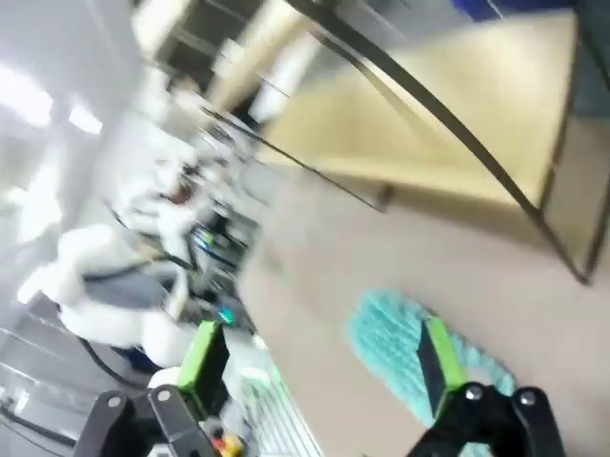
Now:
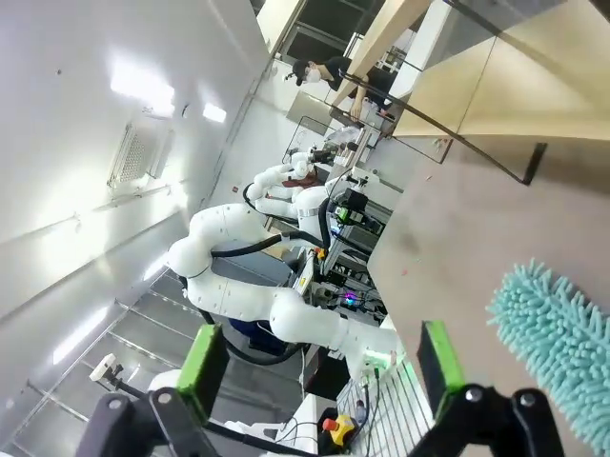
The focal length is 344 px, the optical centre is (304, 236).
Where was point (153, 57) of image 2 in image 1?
[33, 65]
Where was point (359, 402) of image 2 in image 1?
[243, 420]
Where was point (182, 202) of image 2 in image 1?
[54, 218]
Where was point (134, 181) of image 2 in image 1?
[6, 195]
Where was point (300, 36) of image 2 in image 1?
[179, 45]
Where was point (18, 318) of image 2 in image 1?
out of view
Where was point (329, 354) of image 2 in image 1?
hidden
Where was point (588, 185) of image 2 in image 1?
[441, 215]
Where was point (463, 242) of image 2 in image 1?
[323, 265]
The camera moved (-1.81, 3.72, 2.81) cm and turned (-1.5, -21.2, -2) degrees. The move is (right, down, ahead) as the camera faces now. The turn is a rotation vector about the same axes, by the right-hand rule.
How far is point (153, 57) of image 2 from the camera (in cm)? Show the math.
Same point in image 1: (33, 65)
Lens distortion: too large to triangulate
Depth ≈ 252.1 cm
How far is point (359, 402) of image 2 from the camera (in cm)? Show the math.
Same point in image 1: (243, 420)
Lens distortion: too large to triangulate
Depth ≈ 101.4 cm
